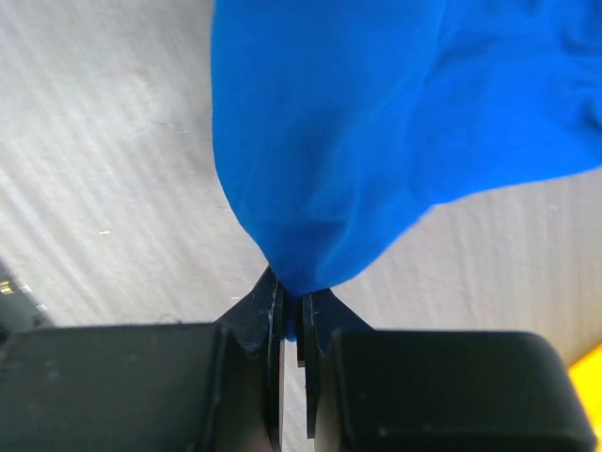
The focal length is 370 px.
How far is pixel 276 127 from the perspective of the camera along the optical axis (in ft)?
0.426

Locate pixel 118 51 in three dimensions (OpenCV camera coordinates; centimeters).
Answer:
(-9.4, -8.9, 18.5)

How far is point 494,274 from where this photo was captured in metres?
0.315

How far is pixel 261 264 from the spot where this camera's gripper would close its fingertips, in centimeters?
10.8

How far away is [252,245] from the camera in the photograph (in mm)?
246

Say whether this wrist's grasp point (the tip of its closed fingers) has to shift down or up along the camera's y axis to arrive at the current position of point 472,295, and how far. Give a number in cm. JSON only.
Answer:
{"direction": "down", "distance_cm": 4.2}

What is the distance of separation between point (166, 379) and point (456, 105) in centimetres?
25.2

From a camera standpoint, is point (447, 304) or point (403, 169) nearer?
point (403, 169)

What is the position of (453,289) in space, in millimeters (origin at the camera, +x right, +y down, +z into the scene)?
(128, 54, 309)

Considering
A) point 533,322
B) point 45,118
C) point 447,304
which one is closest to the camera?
point 45,118

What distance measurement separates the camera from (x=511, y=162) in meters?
0.266

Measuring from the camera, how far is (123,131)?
20.0cm

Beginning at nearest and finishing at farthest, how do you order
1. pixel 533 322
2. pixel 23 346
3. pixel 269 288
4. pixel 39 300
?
1. pixel 23 346
2. pixel 269 288
3. pixel 39 300
4. pixel 533 322

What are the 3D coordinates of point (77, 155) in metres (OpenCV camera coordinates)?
(-0.122, -0.038, 0.199)

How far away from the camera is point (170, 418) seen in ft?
0.106

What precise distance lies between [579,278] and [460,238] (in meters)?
0.156

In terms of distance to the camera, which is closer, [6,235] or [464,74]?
[6,235]

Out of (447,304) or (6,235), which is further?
(447,304)

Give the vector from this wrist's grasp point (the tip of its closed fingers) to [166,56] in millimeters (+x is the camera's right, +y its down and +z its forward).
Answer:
(-68, -107, 42)

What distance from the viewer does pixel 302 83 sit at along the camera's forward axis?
0.418 feet

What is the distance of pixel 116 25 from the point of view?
181mm

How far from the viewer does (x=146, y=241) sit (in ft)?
0.742

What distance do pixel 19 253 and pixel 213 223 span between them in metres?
0.111

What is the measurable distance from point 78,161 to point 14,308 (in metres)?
0.104

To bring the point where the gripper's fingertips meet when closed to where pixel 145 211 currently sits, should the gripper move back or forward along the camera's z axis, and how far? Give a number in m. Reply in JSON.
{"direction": "forward", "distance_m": 0.070}

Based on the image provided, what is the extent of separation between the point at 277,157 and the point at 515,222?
249mm

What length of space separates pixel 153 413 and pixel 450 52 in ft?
0.821
